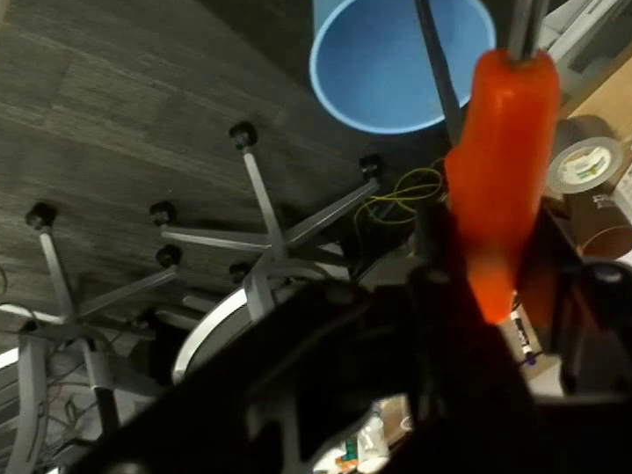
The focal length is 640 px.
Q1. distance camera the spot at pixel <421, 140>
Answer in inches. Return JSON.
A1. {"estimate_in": 72.9}

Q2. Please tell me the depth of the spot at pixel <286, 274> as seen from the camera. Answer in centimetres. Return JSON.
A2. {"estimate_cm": 155.6}

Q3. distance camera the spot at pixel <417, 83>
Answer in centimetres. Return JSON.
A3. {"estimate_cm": 34.5}

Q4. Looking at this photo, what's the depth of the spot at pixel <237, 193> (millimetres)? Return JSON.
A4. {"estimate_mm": 1935}

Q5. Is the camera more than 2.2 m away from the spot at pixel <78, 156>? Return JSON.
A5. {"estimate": false}

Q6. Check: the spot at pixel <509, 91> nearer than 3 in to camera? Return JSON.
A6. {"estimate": false}

